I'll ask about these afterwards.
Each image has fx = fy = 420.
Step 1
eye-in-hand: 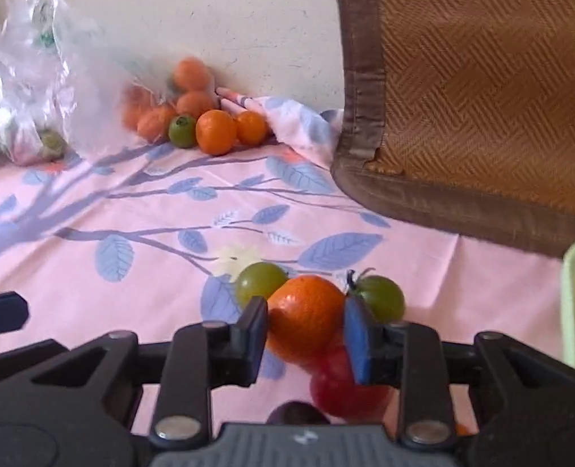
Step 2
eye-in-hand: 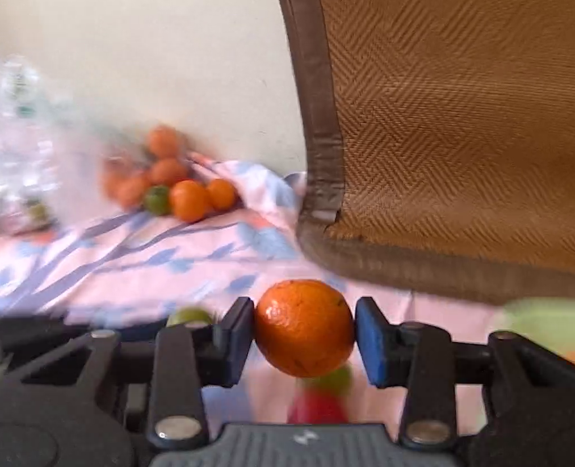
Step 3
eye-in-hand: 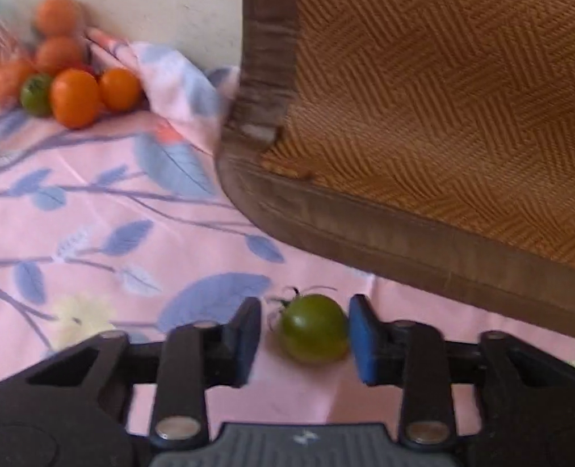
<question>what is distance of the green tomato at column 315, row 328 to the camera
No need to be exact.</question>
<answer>16 cm or so.</answer>
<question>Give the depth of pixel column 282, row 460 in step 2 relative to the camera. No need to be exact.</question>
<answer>About 5 cm.</answer>
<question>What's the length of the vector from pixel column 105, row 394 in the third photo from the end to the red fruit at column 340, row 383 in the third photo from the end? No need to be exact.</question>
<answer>It's about 9 cm.</answer>
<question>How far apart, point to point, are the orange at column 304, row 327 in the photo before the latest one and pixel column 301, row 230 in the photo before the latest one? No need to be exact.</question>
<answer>It's about 24 cm.</answer>
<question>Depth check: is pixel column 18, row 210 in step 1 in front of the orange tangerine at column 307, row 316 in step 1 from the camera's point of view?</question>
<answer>No</answer>
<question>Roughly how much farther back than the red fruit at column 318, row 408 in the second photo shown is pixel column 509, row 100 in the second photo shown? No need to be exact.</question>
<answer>7 cm farther.</answer>
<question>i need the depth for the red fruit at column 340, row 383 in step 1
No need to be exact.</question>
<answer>I'd estimate 13 cm.</answer>
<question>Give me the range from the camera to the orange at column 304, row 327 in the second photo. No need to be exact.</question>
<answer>Approximately 13 cm.</answer>
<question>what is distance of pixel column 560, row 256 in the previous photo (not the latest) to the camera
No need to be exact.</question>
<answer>I'd say 28 cm.</answer>
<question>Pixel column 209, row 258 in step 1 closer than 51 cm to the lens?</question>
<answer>Yes</answer>
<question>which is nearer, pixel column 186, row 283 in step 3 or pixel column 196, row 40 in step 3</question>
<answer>Pixel column 186, row 283 in step 3 is nearer the lens.</answer>
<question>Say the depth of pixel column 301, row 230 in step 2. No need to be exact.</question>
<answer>It's 36 cm away.</answer>
